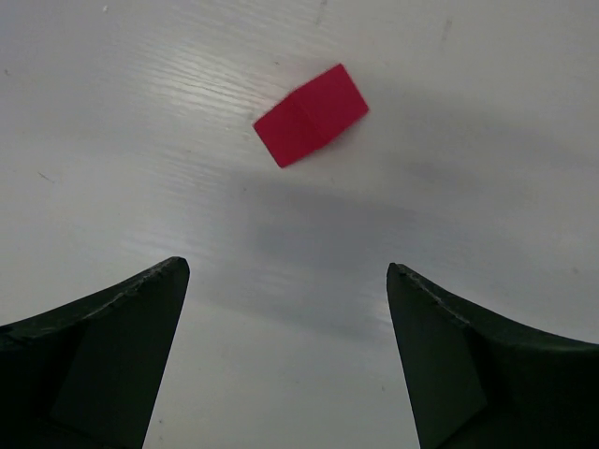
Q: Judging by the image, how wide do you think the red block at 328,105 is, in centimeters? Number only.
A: 2.9
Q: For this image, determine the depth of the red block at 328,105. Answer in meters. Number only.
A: 0.184
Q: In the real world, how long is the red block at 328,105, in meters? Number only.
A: 0.058
